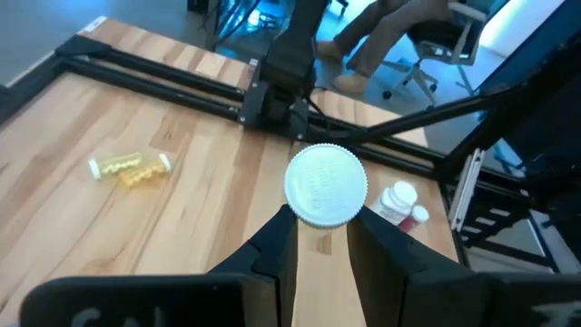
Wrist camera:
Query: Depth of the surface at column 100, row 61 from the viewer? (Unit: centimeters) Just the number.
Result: 52.0
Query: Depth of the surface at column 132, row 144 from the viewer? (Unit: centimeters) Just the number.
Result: 44.5
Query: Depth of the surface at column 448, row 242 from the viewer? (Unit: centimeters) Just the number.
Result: 51.4
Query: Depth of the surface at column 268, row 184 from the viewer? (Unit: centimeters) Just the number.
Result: 47.6
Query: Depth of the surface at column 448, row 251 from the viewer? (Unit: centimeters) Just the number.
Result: 50.6
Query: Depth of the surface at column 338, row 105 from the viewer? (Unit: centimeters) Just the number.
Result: 66.3
